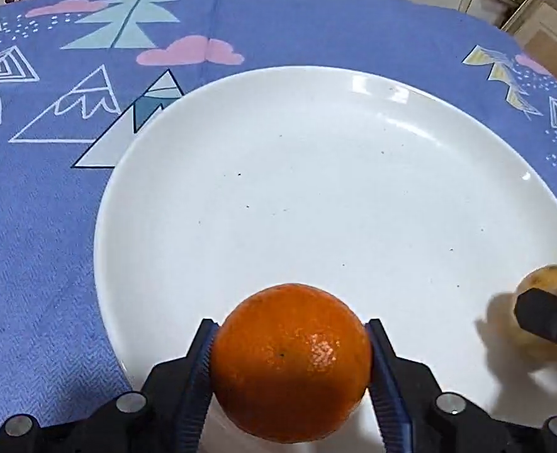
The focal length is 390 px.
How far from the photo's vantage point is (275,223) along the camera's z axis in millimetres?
190

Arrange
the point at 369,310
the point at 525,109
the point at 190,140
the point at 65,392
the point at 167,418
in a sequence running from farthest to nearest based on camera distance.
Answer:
the point at 525,109 > the point at 190,140 > the point at 369,310 > the point at 65,392 > the point at 167,418

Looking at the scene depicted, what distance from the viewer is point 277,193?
0.202 metres

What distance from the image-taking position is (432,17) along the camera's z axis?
0.448 m

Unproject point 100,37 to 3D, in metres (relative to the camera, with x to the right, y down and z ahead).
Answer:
(-0.159, -0.168, 0.290)

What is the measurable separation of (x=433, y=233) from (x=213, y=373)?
152 millimetres

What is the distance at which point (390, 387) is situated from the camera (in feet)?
0.275

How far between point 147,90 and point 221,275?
160 mm

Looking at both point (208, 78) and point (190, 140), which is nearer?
point (190, 140)

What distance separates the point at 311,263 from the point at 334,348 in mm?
86

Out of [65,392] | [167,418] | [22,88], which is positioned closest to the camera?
[167,418]

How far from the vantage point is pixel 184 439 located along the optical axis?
73mm

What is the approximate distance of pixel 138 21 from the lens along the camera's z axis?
0.312 metres

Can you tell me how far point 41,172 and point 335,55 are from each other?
25.7cm

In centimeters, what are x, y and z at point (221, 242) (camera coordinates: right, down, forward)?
(-2.6, 0.7, 17.8)

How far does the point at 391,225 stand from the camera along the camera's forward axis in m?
0.203

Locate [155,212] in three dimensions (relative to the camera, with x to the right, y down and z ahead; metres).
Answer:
(-0.055, -0.007, 0.167)

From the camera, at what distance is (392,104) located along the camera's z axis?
24.3 centimetres

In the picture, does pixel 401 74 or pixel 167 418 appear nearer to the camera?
pixel 167 418

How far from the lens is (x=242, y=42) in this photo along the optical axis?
30.6cm

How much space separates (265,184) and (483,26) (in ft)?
1.631

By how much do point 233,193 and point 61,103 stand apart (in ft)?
0.508

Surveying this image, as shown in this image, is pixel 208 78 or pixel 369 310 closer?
pixel 369 310
